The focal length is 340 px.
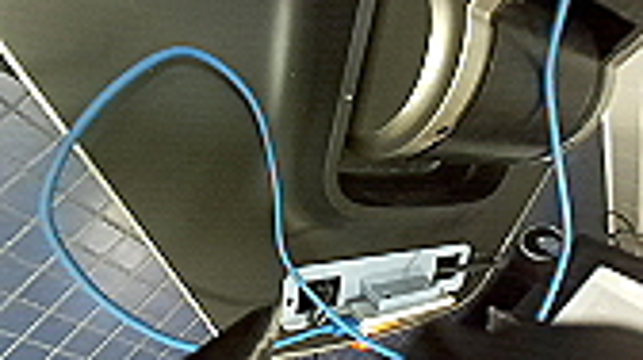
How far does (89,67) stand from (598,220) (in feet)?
6.144

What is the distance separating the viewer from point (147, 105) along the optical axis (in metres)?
0.180

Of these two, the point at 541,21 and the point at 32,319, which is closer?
the point at 541,21

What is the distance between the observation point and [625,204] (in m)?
1.360

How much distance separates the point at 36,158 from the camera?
0.419 metres

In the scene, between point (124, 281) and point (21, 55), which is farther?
point (124, 281)

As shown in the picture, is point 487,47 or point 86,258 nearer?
point 487,47

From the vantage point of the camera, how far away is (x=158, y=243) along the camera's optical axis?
19.9 cm

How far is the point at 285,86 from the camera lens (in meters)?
0.213

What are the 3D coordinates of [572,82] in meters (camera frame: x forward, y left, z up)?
(0.211, -0.159, 0.066)

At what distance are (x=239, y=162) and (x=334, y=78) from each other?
0.254 ft

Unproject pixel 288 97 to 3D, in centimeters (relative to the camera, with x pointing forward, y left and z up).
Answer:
(21.5, 1.7, 5.7)

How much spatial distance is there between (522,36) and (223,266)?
0.714 ft

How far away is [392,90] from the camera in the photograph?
18.5cm

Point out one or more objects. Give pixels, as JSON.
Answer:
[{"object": "blue cable", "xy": [273, 162]}]

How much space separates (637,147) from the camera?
1130mm

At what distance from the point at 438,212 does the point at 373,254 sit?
2.55 inches

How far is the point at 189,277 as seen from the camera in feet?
0.705
